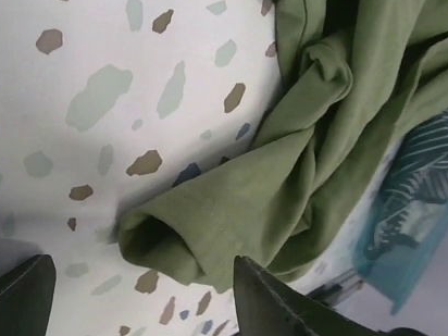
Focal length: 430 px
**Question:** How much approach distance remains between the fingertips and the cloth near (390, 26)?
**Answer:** 4 in.

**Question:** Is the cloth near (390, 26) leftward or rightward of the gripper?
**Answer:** Right.

